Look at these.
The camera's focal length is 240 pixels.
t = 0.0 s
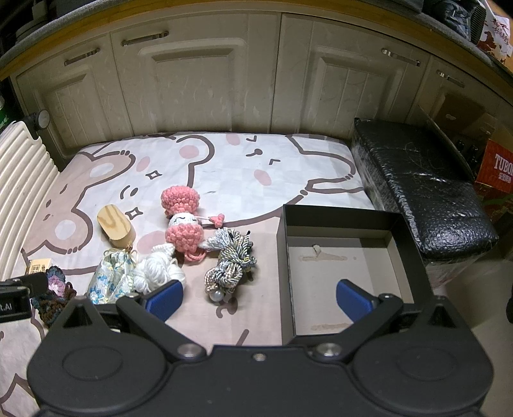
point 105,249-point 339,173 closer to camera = point 105,249
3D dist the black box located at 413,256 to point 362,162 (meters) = 0.237
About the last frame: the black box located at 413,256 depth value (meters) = 0.294
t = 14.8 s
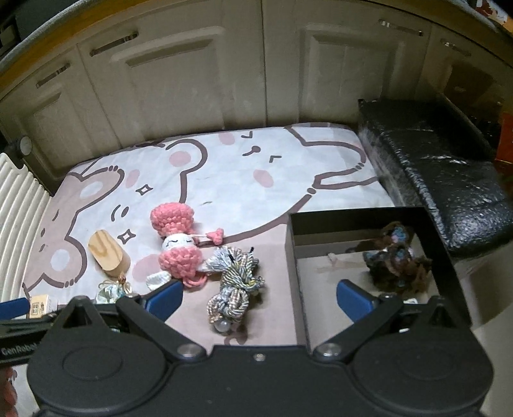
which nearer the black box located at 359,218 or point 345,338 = point 345,338
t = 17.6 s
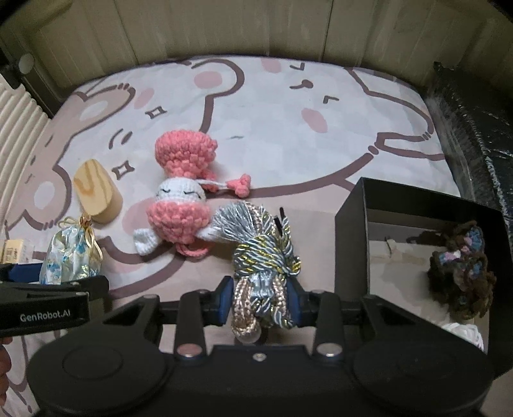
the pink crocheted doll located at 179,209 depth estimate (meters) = 0.178
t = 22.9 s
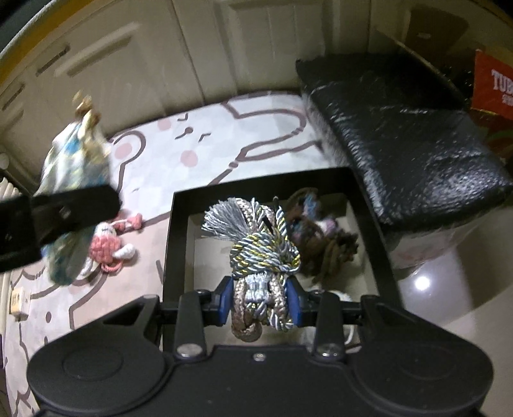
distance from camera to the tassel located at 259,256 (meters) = 0.138
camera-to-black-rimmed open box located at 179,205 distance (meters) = 0.253
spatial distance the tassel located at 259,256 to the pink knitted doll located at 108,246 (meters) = 0.238
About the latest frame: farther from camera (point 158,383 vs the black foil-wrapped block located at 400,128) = black foil-wrapped block located at 400,128
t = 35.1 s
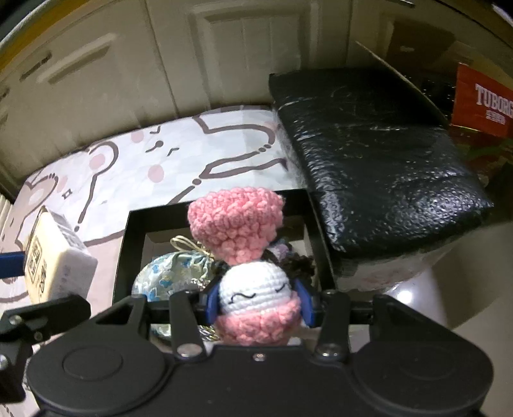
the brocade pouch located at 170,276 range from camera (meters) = 0.221
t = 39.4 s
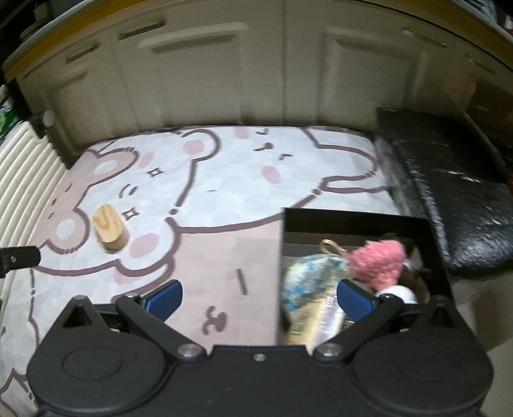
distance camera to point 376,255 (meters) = 0.198
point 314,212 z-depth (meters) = 0.266
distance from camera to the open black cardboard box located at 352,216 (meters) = 0.268
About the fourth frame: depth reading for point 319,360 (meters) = 0.052
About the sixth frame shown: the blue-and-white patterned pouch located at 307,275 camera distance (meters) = 0.240
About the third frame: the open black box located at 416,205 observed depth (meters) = 0.187
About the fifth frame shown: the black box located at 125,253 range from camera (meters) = 0.214
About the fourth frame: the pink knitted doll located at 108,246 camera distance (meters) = 0.265
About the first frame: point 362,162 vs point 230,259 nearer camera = point 230,259
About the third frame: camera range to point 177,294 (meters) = 0.197
